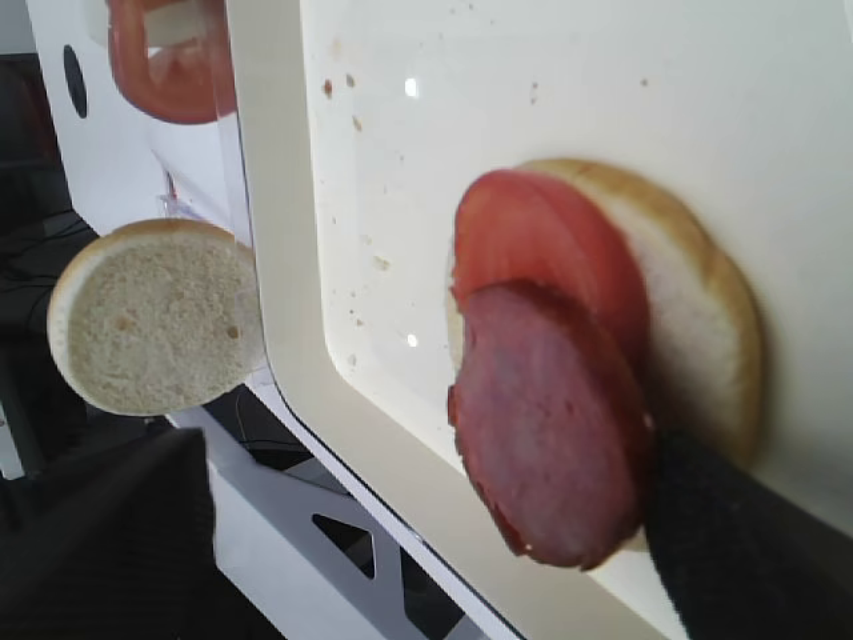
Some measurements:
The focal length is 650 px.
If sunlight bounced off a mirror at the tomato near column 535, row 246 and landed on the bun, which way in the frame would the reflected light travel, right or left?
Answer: Right
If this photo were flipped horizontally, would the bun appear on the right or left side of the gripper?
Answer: Left
